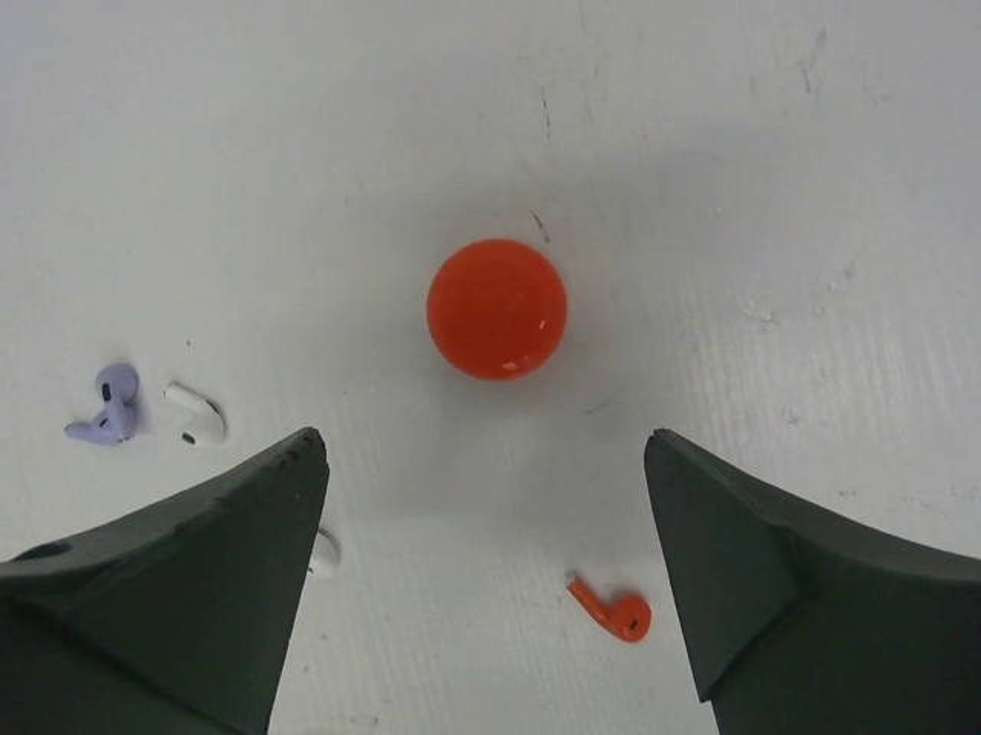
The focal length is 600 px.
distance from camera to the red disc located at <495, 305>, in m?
approx. 0.20 m
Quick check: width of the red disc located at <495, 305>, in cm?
approx. 5 cm
